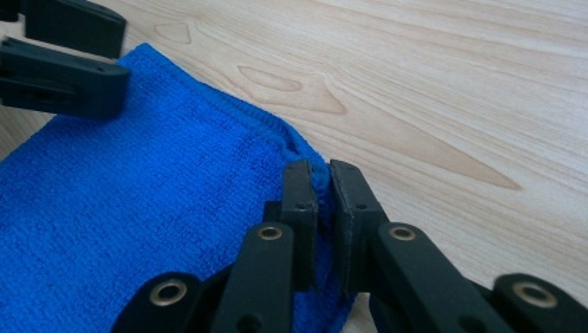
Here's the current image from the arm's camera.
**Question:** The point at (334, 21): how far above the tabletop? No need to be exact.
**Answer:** 0mm.

